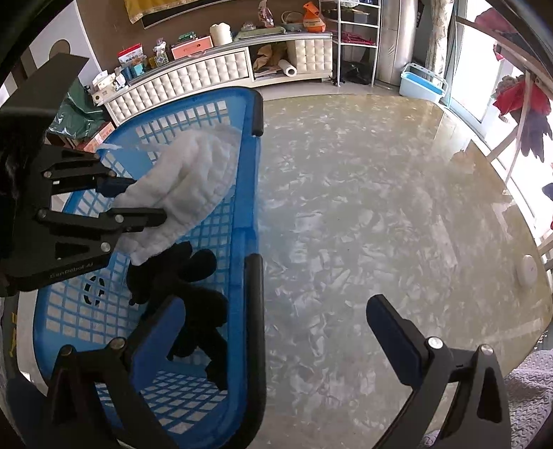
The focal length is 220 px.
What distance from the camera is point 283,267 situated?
239 mm

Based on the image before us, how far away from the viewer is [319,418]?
148mm

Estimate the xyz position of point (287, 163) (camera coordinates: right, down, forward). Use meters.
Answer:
(0.017, -0.093, 0.321)

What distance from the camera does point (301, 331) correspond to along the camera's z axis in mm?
200

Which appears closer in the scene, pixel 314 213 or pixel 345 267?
pixel 345 267

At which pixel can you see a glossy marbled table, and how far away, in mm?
(381,205), 269 mm

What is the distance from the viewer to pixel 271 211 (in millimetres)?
278

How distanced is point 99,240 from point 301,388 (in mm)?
225

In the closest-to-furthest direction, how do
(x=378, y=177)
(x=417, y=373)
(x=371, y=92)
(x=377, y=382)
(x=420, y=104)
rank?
(x=417, y=373) < (x=377, y=382) < (x=378, y=177) < (x=420, y=104) < (x=371, y=92)

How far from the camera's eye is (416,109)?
40.0 cm

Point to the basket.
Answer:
[252,169]

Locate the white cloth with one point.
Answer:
(190, 177)

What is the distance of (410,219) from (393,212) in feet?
0.092

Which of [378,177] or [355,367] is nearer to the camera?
[355,367]

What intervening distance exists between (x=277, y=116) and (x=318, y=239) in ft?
0.914

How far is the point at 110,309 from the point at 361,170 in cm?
37.7

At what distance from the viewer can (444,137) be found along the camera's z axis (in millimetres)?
344

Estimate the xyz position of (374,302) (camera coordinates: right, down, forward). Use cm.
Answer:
(4.9, 3.8, 9.5)

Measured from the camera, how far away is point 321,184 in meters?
0.295

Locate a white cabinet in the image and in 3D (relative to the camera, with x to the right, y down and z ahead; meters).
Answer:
(204, 75), at (-0.477, -0.998, 1.133)

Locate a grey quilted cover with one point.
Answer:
[533, 389]

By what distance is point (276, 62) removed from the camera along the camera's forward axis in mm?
1294
